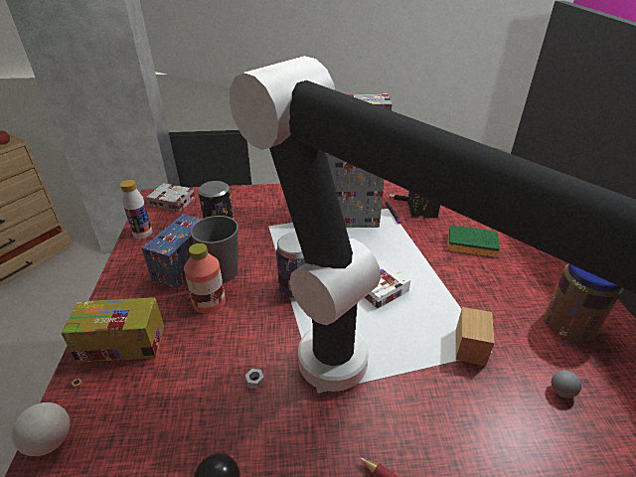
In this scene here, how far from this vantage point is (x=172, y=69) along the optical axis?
4.813 m

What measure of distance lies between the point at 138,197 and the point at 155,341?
0.357 m

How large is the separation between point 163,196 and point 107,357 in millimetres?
476

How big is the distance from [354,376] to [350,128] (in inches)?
15.33

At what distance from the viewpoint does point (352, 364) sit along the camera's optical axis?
0.667 m

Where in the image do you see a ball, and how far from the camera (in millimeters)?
(565, 384), 641 millimeters

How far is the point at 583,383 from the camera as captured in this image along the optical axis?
2.236ft

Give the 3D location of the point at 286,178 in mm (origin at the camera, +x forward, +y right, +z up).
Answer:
(523, -38, 73)

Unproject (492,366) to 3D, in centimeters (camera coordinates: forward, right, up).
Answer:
(70.7, 28.4, -20.8)

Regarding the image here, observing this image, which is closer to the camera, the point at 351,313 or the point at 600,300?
the point at 351,313

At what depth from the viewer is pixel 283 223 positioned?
3.392ft

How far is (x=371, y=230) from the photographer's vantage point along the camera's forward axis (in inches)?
39.73

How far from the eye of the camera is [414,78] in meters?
3.412

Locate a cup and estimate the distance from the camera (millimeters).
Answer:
(221, 248), 804 millimeters

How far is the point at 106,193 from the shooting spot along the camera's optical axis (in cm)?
210.4

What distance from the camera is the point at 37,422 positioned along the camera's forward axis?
562 mm

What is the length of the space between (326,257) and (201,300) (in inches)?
12.90

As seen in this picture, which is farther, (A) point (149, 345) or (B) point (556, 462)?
(A) point (149, 345)

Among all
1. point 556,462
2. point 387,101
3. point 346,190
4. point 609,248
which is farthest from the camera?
point 346,190
